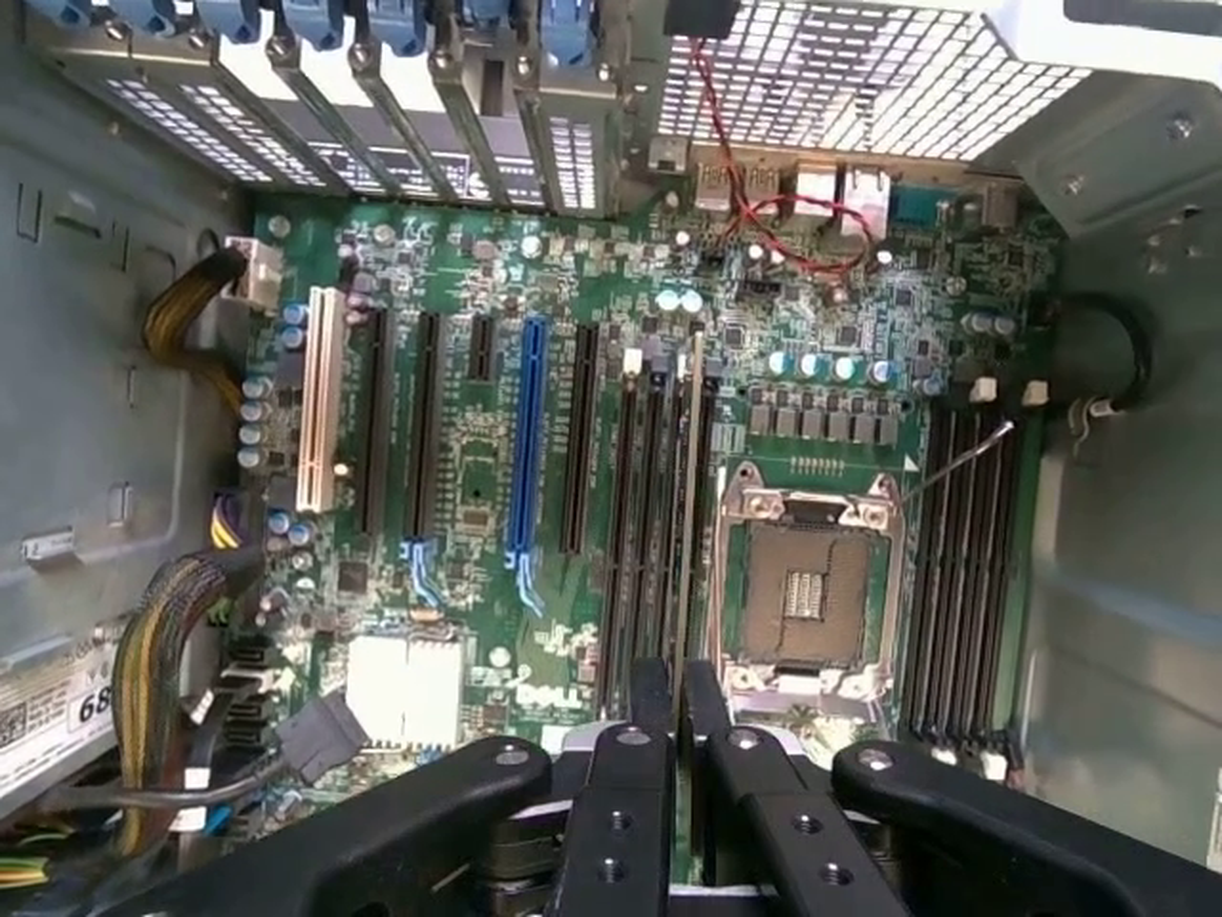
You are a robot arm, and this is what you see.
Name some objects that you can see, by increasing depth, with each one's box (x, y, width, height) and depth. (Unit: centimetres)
1. yellow black cable bundle: [113, 556, 114, 300], 21.7 cm
2. yellow black cable bundle: [143, 248, 105, 165], 22.7 cm
3. black cable connector: [275, 692, 94, 91], 23.9 cm
4. red wire: [691, 40, 183, 235], 26.1 cm
5. green motherboard: [231, 185, 829, 625], 29.9 cm

